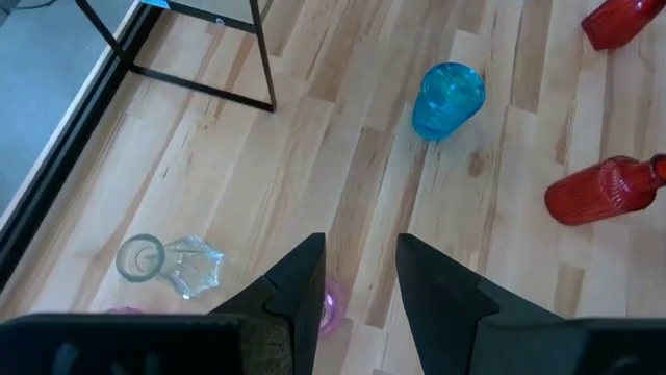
Q: In standard image coordinates, where y grows downward, which of the red vase at (609,191) or the blue vase at (452,94) has the larger y value?
A: the red vase
Q: To measure how far the blue vase at (452,94) is from the gripper, holding the tape's zero end at the gripper, which way would the tape run as seen from the camera, left or right?
A: right
Q: Which way does the blue vase at (452,94) slide in the picture if it's pulled toward the red vase at (609,191), right or left?
A: right
